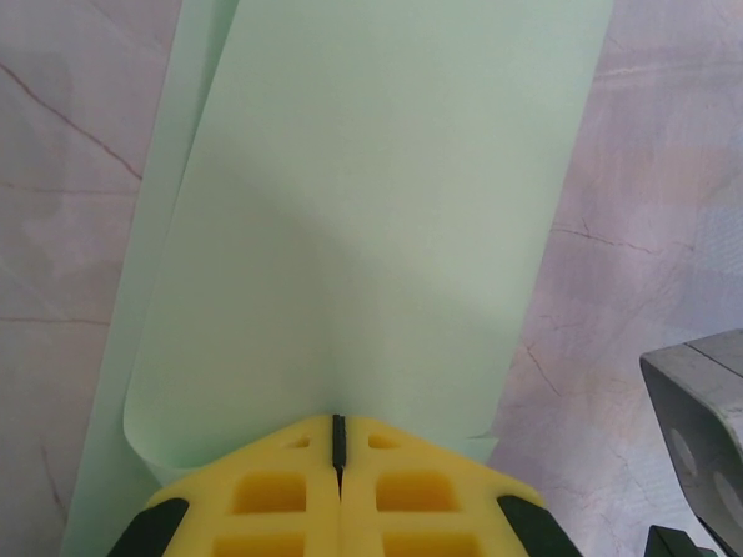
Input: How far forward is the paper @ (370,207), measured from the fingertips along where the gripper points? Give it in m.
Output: 0.017
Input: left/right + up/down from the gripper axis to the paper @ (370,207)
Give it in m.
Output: right by 0.005; up by 0.041
